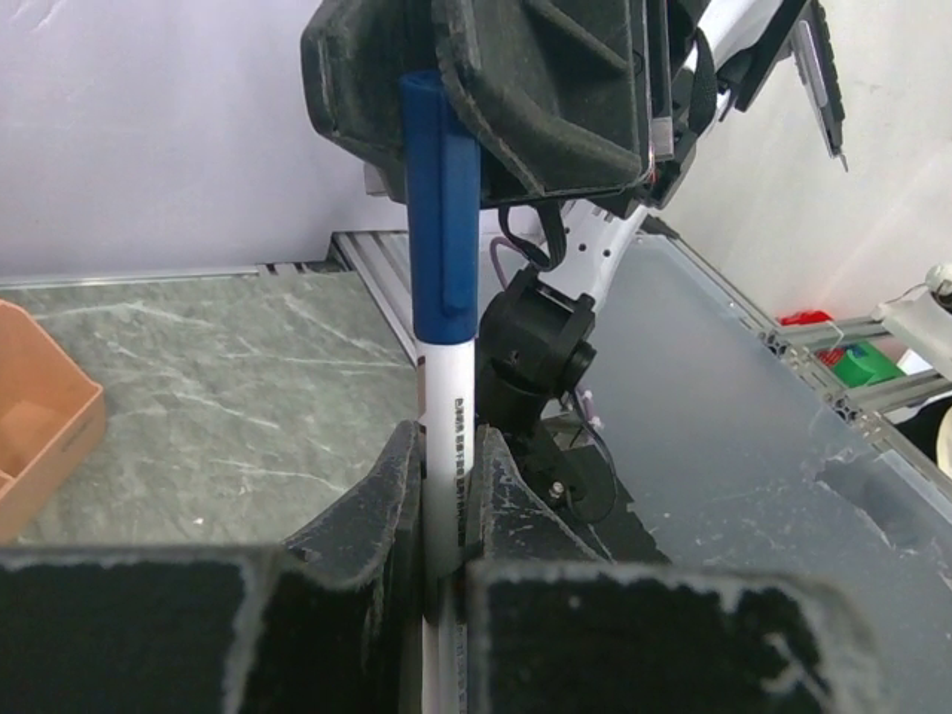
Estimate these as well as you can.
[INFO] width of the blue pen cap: 1.1 cm
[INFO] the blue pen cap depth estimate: 9.1 cm
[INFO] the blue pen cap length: 4.1 cm
